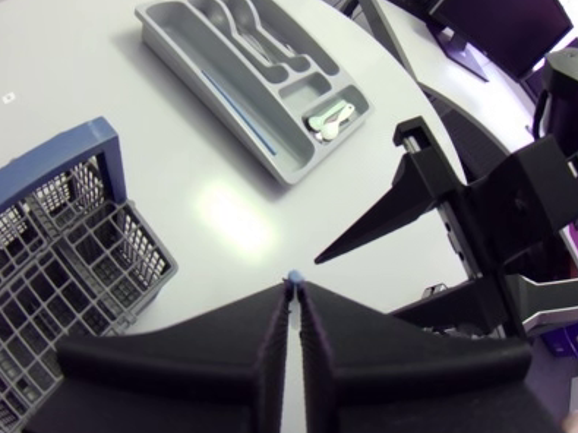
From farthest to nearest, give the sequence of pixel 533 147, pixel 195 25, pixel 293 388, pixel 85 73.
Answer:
pixel 195 25
pixel 85 73
pixel 293 388
pixel 533 147

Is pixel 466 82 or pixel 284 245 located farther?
pixel 466 82

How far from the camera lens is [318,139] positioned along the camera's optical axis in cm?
50.9

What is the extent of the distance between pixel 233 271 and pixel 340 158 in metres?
0.264

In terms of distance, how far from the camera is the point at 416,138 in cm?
19.6

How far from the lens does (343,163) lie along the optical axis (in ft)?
1.717

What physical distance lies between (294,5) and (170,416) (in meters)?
0.841

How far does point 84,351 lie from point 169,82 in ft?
1.527

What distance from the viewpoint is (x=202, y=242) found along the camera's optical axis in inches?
14.37

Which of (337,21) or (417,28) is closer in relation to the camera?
(337,21)

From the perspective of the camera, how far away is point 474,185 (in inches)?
6.40

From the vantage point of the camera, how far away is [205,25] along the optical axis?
17.10 inches

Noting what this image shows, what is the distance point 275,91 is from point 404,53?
629 mm

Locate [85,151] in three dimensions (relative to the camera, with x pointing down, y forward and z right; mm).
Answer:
(-30, 133, -96)

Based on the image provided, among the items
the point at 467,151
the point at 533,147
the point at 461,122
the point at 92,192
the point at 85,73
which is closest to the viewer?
the point at 533,147

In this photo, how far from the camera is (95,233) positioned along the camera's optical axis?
209mm

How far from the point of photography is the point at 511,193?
0.139 m

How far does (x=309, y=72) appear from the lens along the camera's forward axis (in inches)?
20.00

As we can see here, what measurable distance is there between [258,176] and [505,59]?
1.281 metres

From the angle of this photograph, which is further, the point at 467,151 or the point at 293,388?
the point at 467,151

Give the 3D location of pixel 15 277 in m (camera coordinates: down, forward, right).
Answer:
(0.043, 0.162, -0.181)

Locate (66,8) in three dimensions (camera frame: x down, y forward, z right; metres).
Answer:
(-0.349, 0.386, -0.383)

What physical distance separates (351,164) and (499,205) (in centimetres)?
38.9
